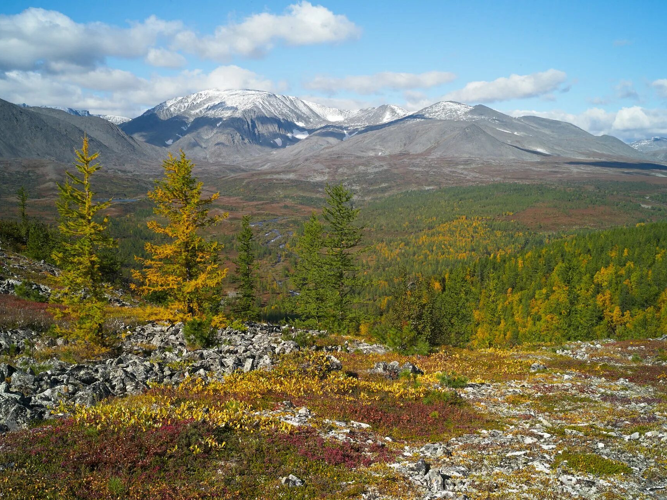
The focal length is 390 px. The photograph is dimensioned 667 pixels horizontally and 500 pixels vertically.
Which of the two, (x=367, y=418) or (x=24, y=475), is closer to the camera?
(x=24, y=475)

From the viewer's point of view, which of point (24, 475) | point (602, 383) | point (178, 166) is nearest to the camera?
point (24, 475)

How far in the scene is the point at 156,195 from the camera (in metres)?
27.3

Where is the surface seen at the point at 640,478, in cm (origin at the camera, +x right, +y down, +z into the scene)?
(833, 621, 1060)

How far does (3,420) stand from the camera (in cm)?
1120

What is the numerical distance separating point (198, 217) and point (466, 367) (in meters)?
21.2

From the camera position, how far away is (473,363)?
2704 cm

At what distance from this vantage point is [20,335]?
898 inches

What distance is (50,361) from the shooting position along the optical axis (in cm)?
1828

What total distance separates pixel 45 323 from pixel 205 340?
11589 mm

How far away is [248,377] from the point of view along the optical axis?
711 inches

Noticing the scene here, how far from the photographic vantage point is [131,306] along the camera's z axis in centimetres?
4283

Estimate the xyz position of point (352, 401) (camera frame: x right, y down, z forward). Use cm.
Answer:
(82, 659, 1692)

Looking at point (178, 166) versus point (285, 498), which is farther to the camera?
point (178, 166)

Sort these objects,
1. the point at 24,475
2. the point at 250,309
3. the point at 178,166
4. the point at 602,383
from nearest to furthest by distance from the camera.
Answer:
1. the point at 24,475
2. the point at 602,383
3. the point at 178,166
4. the point at 250,309

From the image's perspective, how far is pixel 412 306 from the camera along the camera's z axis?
46.5 metres

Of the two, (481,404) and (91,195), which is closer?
(481,404)

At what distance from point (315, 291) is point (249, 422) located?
1138 inches

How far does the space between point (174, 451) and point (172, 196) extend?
2090 cm

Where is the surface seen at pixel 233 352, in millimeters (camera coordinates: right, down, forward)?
(-6116, 6263, 23766)

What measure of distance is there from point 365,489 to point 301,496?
5.66 ft

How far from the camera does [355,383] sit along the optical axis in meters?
19.2

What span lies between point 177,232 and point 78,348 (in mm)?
9124
